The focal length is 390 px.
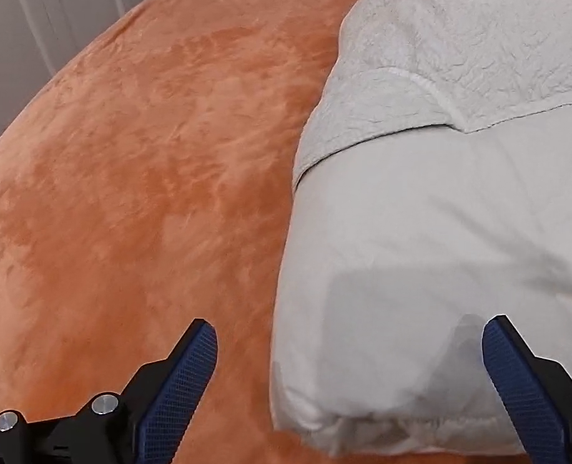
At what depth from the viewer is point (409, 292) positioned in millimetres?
122

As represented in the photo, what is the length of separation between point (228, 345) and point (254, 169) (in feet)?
0.46

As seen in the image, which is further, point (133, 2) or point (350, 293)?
point (133, 2)

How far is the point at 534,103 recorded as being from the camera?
0.14 m

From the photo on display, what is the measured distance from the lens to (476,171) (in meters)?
0.13

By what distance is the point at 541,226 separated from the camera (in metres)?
0.12

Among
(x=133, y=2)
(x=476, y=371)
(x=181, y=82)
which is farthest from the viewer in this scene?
(x=133, y=2)

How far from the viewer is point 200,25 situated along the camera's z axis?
0.48m

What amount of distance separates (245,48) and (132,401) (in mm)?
427

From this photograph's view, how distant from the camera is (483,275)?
0.379ft

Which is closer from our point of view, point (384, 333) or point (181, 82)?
point (384, 333)

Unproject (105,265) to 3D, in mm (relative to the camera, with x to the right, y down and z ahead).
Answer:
(-133, 25, 263)

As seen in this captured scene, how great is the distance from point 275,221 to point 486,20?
188mm

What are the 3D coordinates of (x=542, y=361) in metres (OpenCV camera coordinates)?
(0.061, 0.033, 0.076)

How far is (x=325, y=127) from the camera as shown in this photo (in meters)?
0.18

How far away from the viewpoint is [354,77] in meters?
0.20

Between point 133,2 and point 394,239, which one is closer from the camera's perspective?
point 394,239

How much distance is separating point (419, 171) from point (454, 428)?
0.10m

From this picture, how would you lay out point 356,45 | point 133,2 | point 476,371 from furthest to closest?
point 133,2, point 356,45, point 476,371

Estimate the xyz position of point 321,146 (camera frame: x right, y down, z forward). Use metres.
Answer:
(0.016, -0.040, 0.176)

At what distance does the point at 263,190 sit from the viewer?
28.8 centimetres

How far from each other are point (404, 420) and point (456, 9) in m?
0.22

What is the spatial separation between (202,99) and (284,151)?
121mm
